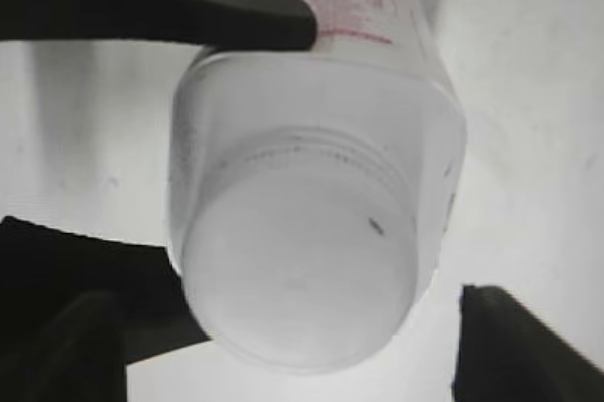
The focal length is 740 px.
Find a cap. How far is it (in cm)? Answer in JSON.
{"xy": [298, 269], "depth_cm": 11.9}
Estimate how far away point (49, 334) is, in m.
0.10
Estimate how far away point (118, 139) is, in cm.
24.8
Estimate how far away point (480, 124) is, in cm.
23.3
